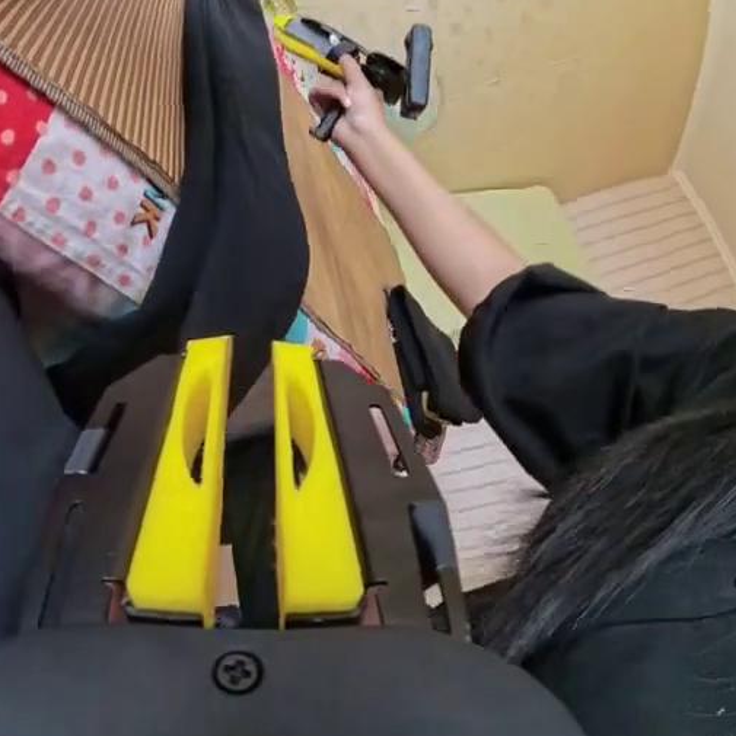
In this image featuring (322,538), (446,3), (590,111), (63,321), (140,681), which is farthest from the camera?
(590,111)

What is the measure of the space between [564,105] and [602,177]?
845 millimetres

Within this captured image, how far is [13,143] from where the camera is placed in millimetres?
154

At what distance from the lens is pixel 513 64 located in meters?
1.765

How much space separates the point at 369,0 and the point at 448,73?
574 millimetres

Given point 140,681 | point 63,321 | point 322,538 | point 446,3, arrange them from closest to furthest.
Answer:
point 140,681 → point 322,538 → point 63,321 → point 446,3

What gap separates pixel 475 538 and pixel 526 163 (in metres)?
2.465

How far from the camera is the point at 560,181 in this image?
8.743 feet

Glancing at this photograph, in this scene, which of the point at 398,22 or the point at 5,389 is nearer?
the point at 5,389

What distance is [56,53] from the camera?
0.168m

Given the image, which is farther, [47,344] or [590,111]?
[590,111]

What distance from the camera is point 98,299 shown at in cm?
26.6

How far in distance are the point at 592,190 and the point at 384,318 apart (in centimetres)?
267.9

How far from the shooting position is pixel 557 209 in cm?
255.7

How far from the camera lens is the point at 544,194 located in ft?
8.492

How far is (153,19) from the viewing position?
0.311 metres

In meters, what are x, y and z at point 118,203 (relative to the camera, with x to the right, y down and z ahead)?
(-0.170, -0.118, 0.235)

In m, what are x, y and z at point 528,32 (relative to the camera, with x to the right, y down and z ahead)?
(0.910, -1.601, 1.590)

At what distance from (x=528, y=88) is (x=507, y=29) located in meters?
0.402

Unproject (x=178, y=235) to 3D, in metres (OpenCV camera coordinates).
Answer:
(-0.146, -0.106, 0.288)

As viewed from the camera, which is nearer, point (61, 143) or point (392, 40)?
point (61, 143)

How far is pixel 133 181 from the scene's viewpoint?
0.800 ft

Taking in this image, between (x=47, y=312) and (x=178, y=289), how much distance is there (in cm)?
11.3
